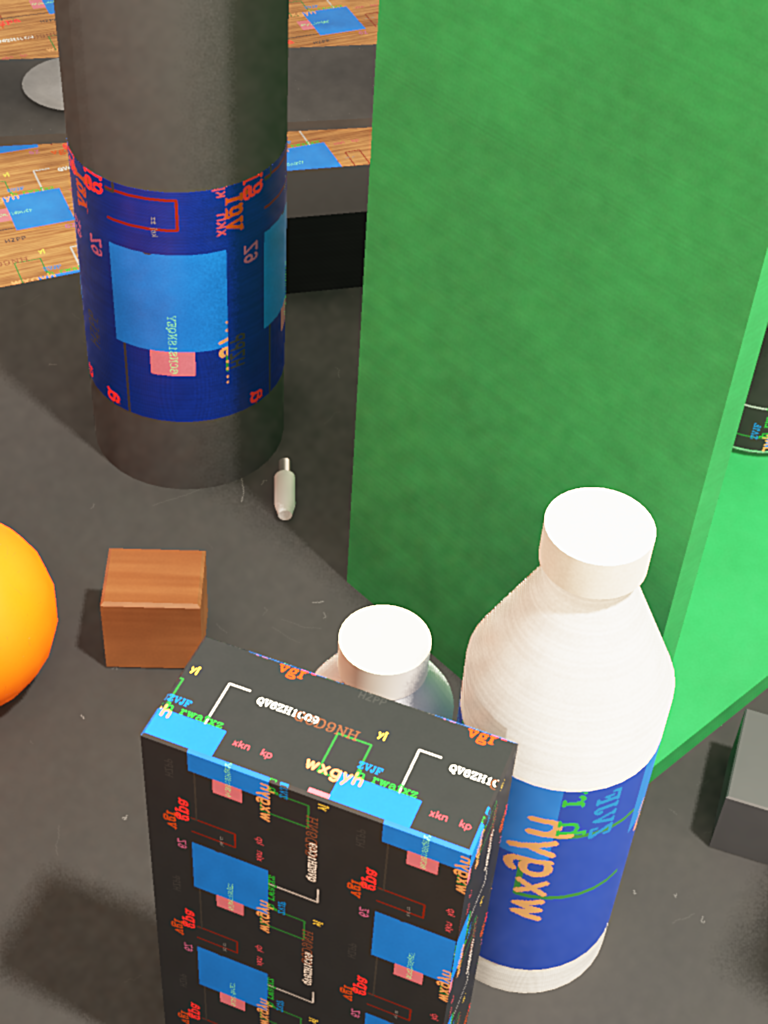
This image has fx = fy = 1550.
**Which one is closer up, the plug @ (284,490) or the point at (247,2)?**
The point at (247,2).

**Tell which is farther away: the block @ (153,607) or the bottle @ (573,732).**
The block.

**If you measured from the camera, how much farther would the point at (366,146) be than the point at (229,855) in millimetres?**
2151 mm.

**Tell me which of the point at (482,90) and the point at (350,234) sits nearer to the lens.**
The point at (482,90).

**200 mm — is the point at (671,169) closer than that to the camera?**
Nope.

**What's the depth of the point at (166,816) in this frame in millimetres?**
406 mm.

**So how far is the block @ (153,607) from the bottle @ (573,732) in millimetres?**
217 mm.

